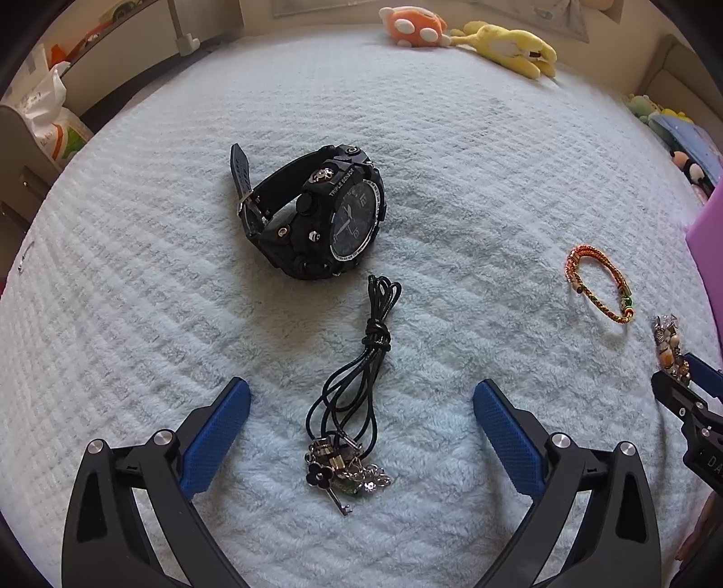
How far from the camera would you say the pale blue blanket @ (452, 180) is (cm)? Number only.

15.4

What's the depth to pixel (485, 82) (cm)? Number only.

26.3

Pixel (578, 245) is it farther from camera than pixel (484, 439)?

yes

